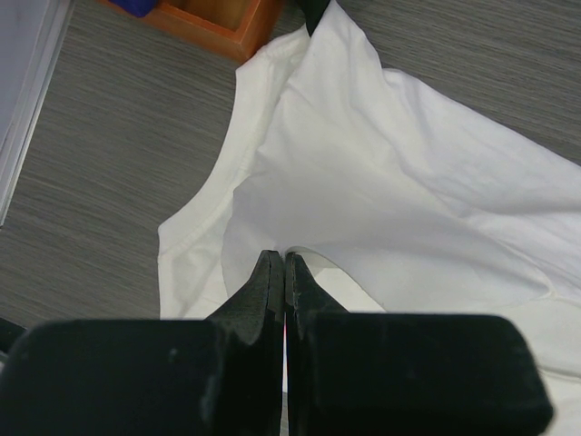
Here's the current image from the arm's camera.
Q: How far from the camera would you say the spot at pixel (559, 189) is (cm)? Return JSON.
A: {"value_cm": 27.6}
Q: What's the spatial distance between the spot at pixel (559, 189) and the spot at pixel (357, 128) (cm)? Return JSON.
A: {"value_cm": 16.5}
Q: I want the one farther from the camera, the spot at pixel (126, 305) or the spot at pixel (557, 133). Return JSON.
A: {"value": "spot at pixel (126, 305)"}
